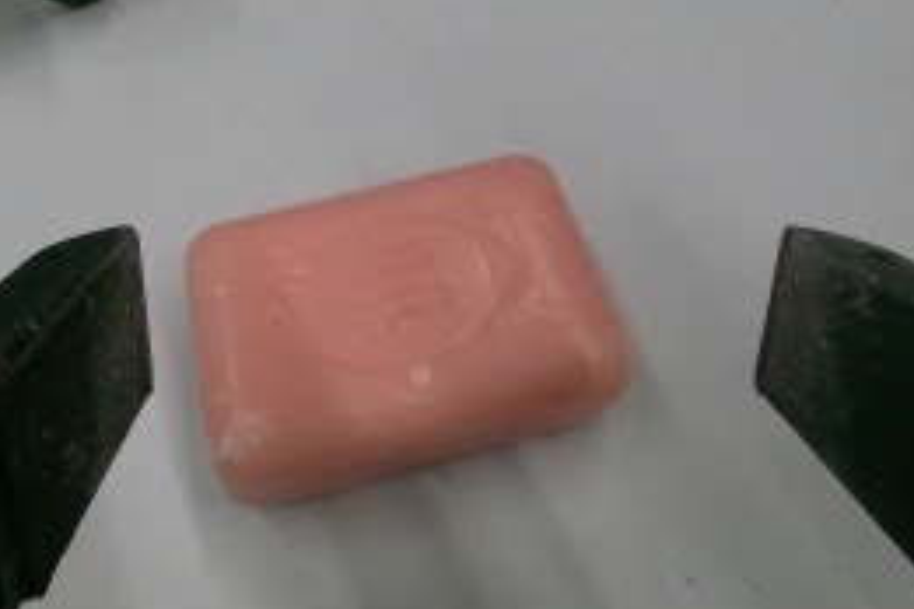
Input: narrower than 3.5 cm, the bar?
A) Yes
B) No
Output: B)
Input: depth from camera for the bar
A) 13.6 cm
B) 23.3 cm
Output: A)
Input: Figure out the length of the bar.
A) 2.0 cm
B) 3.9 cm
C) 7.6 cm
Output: C)
